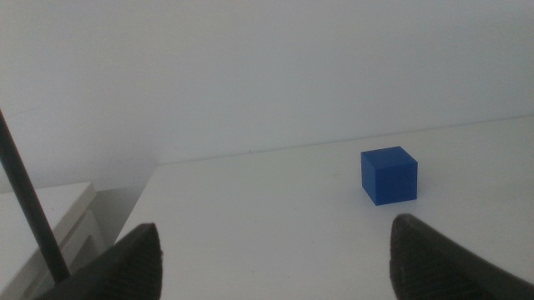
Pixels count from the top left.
### Suppose the picture is rotated 180 degrees. Which side of the gripper would the blue cube near (388, 163) then be on, right or left?
left

### To find the thin dark rod near (12, 162) in the image after spotting the blue cube near (388, 163), should I look left or right?
left

